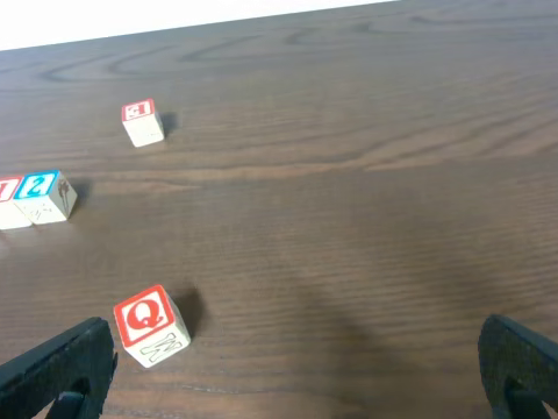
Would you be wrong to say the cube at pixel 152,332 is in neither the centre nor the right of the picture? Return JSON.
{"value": "no"}
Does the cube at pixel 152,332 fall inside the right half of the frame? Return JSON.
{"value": "no"}
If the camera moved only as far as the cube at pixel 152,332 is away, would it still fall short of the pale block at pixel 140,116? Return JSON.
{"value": "yes"}
